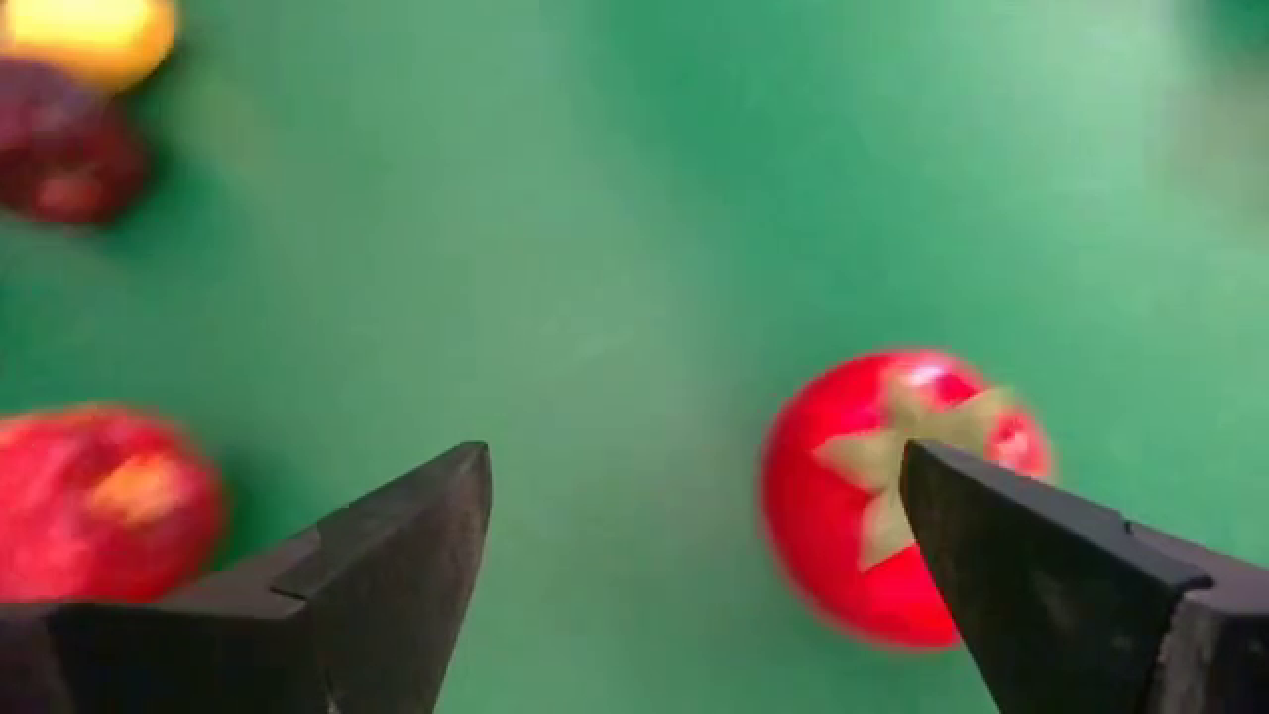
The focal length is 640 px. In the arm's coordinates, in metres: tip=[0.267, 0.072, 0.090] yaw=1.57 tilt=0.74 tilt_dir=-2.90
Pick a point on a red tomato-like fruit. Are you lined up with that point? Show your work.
Red tomato-like fruit: at (893, 397)
Going straight down, the gripper lands at: (749, 525)
Offset right in the image ≈ 0.038 m
Offset up in the image ≈ 0.023 m
Image right, in the arm's axes = (cos(yaw), sin(yaw)) = (cos(1.57), sin(1.57)) = (0.001, 1.000)
Image up, in the arm's axes = (-sin(yaw), cos(yaw)) = (-1.000, 0.001)
Move = offset right · image right + offset up · image up = 0.038 · (0.001, 1.000) + 0.023 · (-1.000, 0.001) = (-0.023, 0.038) m
New position = tip + move = (0.267, 0.072) + (-0.023, 0.038) = (0.244, 0.110) m
Distance to move = √((-0.023)² + 0.038²) = 0.044 m
Lined up (within 0.02 m)? 0.044 ≥ 0.02, so no
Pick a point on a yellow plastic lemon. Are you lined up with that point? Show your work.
Yellow plastic lemon: at (104, 38)
Going straight down, the gripper lands at: (749, 525)
Offset right in the image ≈ -0.274 m
Offset up in the image ≈ 0.211 m
Image right, in the arm's axes = (cos(yaw), sin(yaw)) = (cos(1.57), sin(1.57)) = (0.001, 1.000)
Image up, in the arm's axes = (-sin(yaw), cos(yaw)) = (-1.000, 0.001)
Move = offset right · image right + offset up · image up = -0.274 · (0.001, 1.000) + 0.211 · (-1.000, 0.001) = (-0.211, -0.274) m
New position = tip + move = (0.267, 0.072) + (-0.211, -0.274) = (0.056, -0.202) m
Distance to move = √((-0.211)² + (-0.274)²) = 0.346 m
Lined up (within 0.02 m)? 0.346 ≥ 0.02, so no
